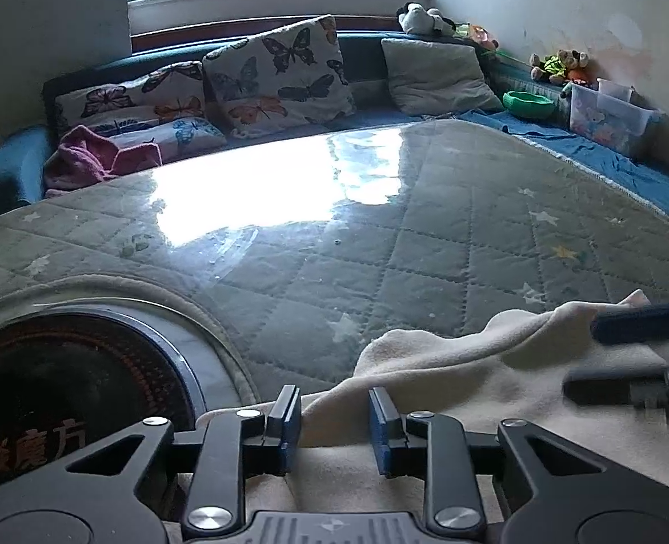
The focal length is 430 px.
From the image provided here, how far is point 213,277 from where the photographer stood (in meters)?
0.28

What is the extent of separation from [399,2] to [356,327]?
305.8cm

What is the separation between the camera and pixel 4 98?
1.28 m

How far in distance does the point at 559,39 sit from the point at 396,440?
8.405 feet

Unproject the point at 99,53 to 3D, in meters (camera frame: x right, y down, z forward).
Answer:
(-0.991, -0.942, 1.434)

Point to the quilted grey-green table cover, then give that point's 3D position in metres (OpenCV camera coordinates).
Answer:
(389, 246), at (0.040, -0.019, 0.311)

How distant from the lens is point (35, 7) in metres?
1.17

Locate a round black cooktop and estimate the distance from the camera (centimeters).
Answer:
(29, 406), 18.7 centimeters

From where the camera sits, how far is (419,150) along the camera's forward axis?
48.9 centimetres

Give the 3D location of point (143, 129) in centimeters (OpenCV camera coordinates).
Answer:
(-69.7, -53.1, 139.5)

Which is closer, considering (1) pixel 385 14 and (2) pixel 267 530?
(2) pixel 267 530

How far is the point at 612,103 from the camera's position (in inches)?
59.98

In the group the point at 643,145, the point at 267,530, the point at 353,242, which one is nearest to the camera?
the point at 267,530

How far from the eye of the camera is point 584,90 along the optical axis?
162.8cm

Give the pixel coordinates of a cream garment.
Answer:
[452,378]

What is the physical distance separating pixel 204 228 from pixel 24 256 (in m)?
0.17

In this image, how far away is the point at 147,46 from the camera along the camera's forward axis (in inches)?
68.64

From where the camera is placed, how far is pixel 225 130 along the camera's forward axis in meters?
1.59

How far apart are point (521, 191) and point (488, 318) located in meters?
0.22

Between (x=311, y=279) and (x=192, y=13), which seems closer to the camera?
(x=311, y=279)
